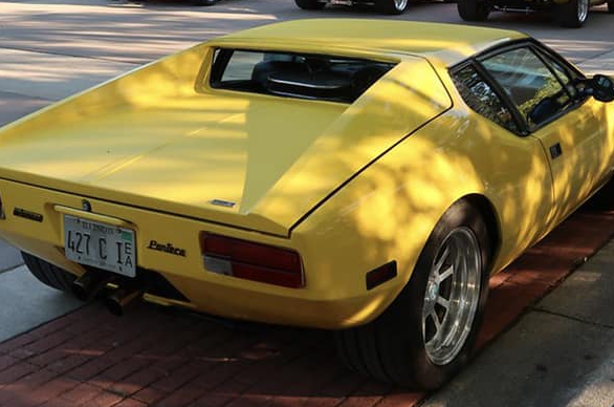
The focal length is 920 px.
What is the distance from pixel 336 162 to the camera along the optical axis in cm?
332

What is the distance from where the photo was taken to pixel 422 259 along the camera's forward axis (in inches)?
134

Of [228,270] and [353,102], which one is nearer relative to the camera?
[228,270]

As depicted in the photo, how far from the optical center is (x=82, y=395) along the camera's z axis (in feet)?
12.2

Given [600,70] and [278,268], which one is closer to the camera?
[278,268]

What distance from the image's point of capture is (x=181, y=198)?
128 inches

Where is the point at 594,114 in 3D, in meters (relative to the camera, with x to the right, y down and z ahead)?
(1.51, -0.47, 4.87)

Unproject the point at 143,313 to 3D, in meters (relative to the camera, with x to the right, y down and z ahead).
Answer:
(-0.80, 0.54, 4.50)

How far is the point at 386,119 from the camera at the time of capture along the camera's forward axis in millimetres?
3628

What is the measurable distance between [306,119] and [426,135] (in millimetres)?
650

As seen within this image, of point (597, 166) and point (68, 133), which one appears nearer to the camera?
point (68, 133)

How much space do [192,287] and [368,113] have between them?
982 mm

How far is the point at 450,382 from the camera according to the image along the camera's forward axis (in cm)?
384

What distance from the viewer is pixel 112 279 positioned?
11.9ft

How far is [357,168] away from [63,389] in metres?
1.54

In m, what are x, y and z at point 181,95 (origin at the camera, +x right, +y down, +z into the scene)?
(-0.63, -0.54, 4.59)

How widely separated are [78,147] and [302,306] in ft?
4.40

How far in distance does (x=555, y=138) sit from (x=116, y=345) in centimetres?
227

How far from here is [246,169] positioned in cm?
353

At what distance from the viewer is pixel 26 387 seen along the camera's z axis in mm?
3762

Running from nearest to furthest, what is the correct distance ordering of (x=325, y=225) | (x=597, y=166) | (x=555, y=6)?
(x=325, y=225), (x=597, y=166), (x=555, y=6)

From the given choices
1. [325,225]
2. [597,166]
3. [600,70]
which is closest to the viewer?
[325,225]

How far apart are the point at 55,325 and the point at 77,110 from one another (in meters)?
1.03
